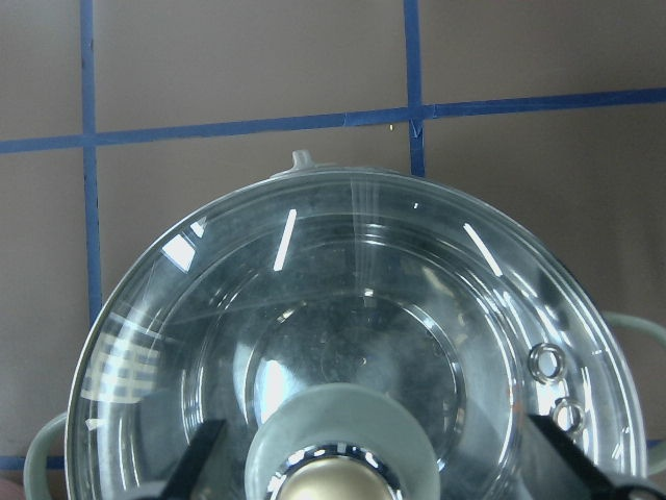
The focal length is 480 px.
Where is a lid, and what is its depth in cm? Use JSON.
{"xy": [327, 307], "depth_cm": 28.0}
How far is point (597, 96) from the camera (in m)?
0.328
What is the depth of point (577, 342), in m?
0.206
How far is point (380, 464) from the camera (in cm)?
15.5
